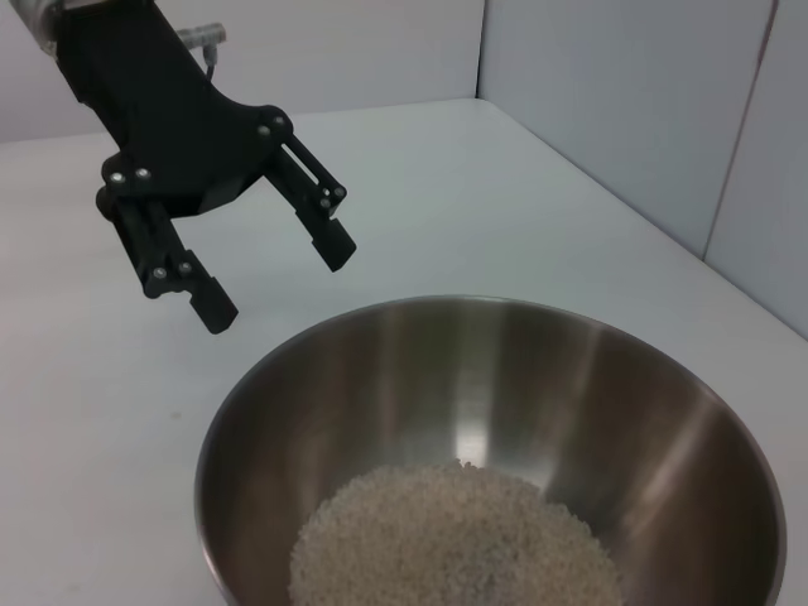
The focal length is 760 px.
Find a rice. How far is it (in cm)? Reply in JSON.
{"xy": [455, 537], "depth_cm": 35.6}
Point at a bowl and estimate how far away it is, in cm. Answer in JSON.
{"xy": [505, 366], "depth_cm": 39.9}
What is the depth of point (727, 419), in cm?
32.4
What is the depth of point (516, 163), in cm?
75.2
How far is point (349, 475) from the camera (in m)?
0.38
